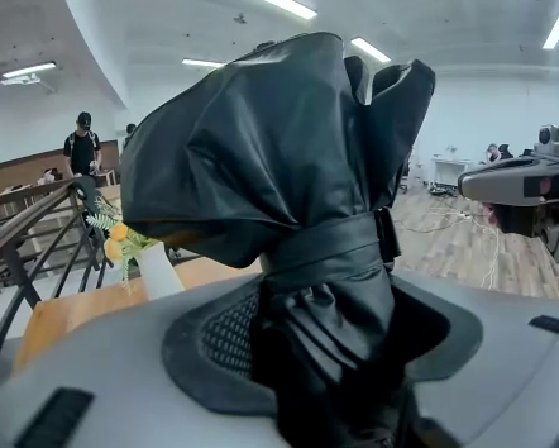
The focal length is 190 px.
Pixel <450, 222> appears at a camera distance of 6.9ft.
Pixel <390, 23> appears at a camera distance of 6.5ft.
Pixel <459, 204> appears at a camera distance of 8.3ft.
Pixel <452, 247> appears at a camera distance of 5.5ft.
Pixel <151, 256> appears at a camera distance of 1.4ft.
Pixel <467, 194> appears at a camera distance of 0.4ft.
